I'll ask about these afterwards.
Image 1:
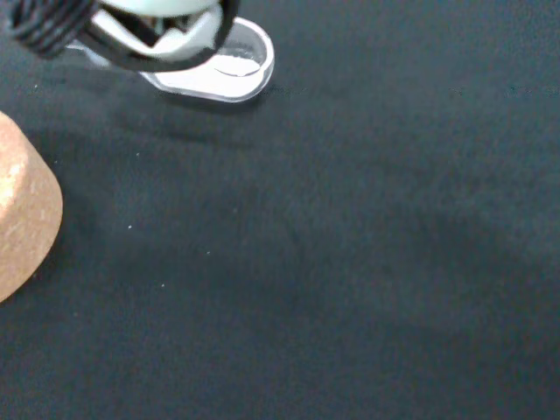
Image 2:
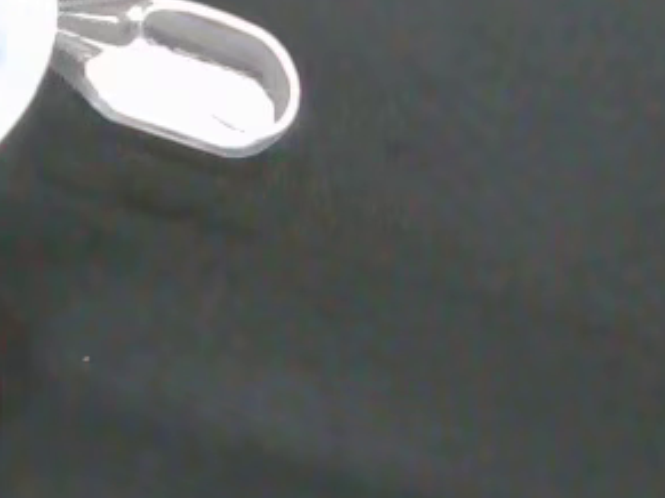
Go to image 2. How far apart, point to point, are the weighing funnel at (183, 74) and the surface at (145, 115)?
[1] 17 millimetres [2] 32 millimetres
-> 1
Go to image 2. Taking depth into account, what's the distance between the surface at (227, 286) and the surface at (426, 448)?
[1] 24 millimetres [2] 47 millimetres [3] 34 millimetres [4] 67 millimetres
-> 4
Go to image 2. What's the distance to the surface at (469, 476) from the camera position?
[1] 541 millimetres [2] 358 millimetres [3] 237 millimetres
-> 2
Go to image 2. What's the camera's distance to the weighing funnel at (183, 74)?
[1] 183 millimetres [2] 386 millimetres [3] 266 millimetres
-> 2
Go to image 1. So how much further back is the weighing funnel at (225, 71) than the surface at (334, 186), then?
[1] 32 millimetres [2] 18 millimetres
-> 1
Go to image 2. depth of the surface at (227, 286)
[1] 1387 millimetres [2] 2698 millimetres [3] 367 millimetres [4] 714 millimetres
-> 3
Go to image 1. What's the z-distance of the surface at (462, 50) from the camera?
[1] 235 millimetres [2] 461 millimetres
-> 1
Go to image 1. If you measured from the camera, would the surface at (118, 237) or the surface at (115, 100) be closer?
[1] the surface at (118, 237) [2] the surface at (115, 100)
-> 1
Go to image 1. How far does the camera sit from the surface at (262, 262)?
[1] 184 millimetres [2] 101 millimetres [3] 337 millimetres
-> 1
